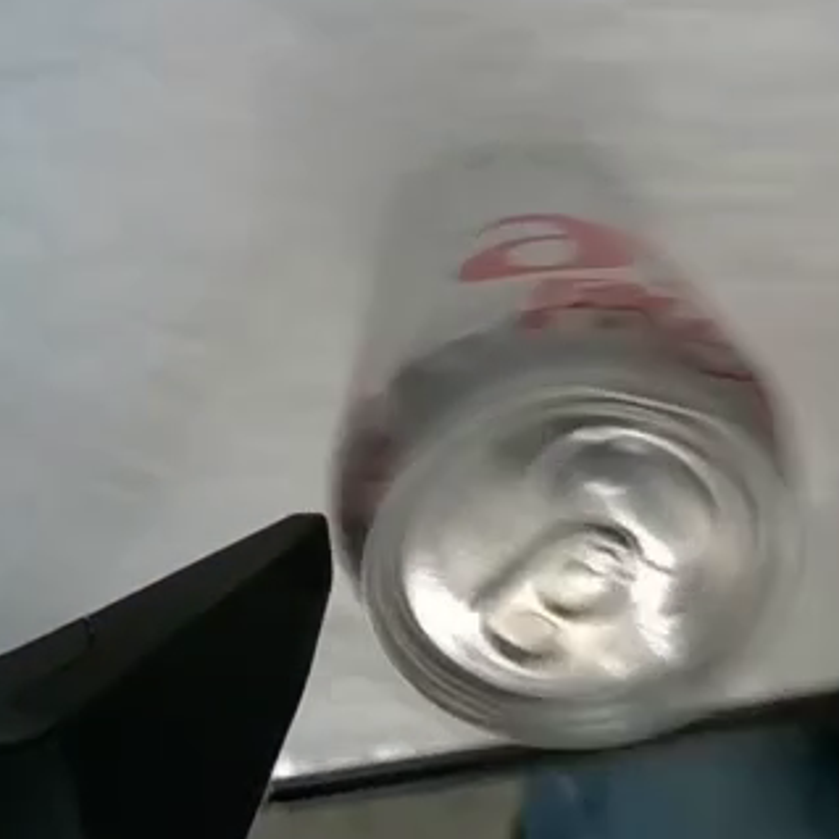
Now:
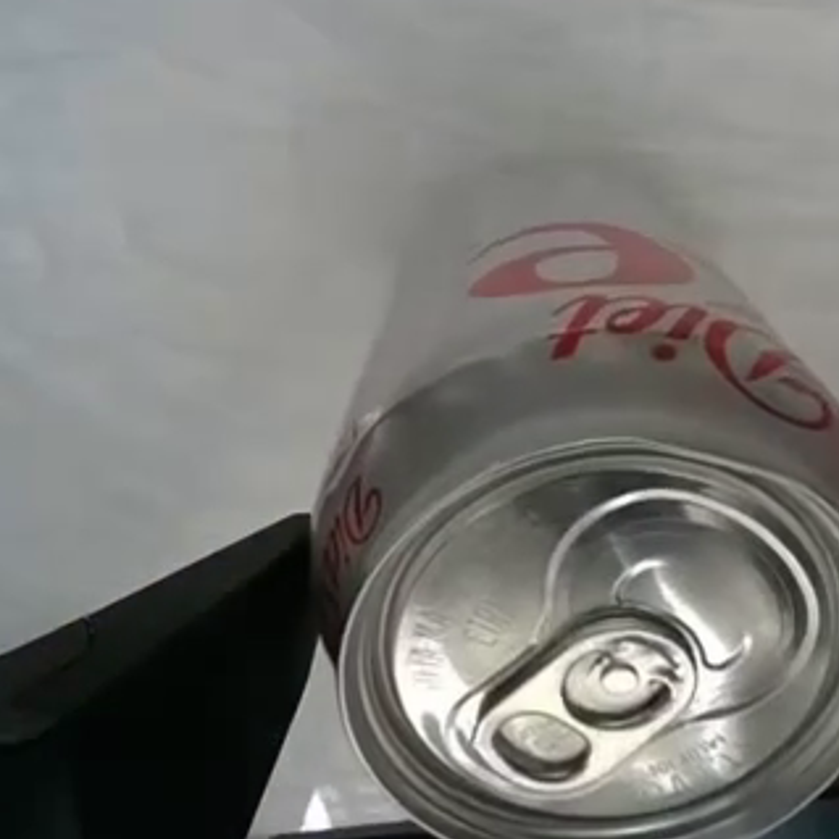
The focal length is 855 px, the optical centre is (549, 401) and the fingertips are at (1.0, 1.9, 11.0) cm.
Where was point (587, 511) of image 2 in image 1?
[550, 447]
